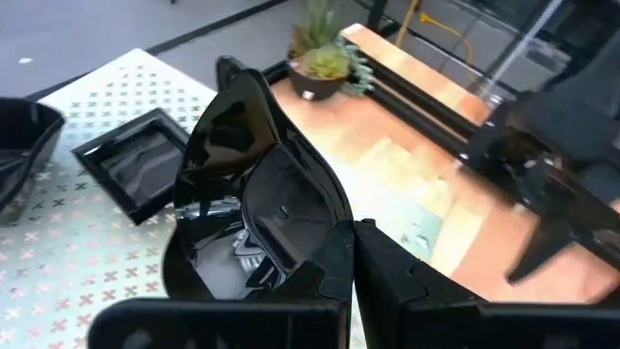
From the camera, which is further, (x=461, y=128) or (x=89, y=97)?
(x=461, y=128)

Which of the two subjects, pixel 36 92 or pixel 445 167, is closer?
pixel 445 167

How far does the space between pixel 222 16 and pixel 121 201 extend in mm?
2184

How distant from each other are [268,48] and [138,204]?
1.942 m

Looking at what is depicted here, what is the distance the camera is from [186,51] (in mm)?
1811

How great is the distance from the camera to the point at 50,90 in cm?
147.1

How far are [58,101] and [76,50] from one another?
180.7 centimetres

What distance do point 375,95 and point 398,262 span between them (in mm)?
509

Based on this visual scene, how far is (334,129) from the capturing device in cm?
50.3

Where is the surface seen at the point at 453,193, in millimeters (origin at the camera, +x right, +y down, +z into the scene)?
(212, 28, 476)

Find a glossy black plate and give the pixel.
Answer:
(254, 212)

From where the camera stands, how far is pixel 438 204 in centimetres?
45.9

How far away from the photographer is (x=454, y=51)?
200.9 cm

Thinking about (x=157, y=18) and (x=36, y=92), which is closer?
(x=36, y=92)

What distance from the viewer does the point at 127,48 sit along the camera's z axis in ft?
5.674

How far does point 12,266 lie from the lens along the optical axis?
7.00 inches

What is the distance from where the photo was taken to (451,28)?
2073mm

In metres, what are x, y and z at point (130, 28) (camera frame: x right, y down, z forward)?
(-1.016, -0.826, 1.832)
